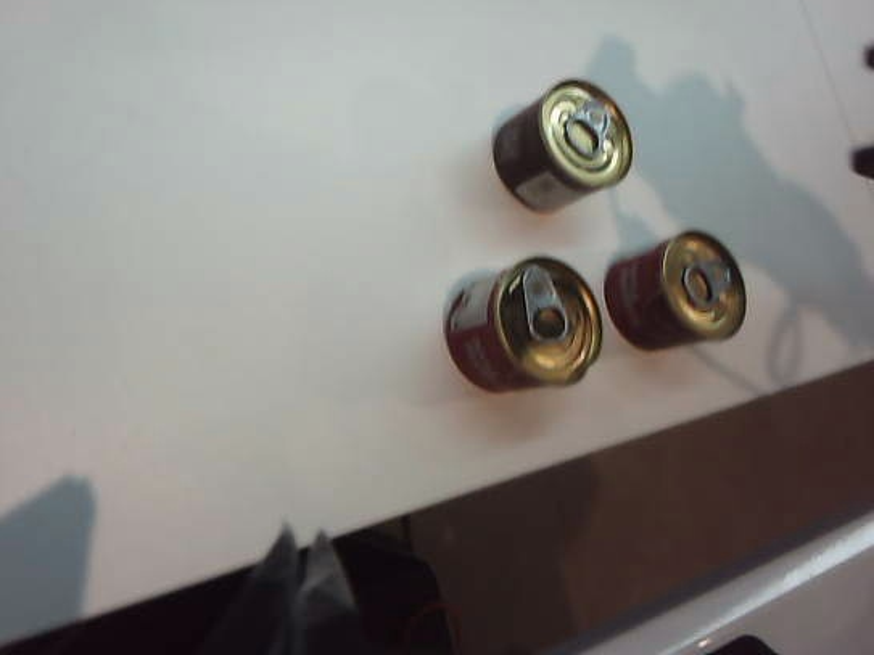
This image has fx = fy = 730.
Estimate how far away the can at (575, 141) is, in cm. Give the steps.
Real span ≈ 6.3 cm
Endpoints: (510, 190), (619, 109)
Span in pixels = √((619 - 510)² + (190 - 109)²) = 136 px
Depth = focal length × real span / span in pixels = 730 × 6.3 / 136 = 33.8 cm
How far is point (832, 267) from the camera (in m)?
0.46
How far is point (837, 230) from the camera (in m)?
0.47
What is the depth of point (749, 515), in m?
1.41
